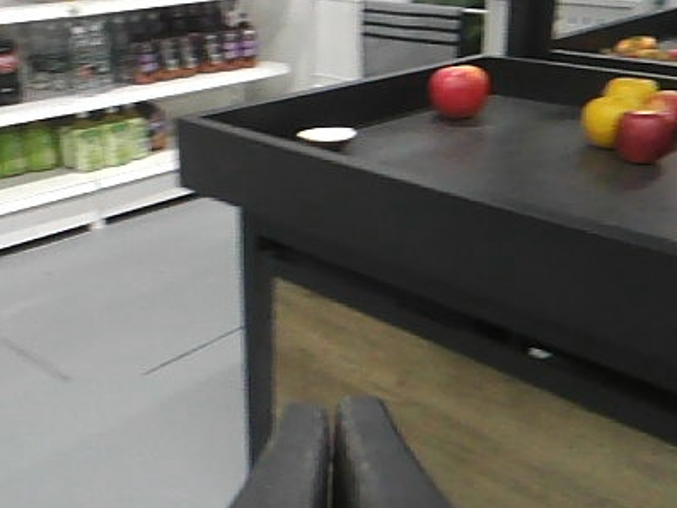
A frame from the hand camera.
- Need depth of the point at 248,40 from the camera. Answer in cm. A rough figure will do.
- 330 cm
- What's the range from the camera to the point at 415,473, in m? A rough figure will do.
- 0.09 m
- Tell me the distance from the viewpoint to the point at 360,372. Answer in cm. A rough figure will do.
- 114 cm
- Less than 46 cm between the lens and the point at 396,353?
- no
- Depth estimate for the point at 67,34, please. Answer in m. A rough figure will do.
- 2.94 m
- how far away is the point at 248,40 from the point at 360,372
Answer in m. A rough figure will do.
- 2.41 m
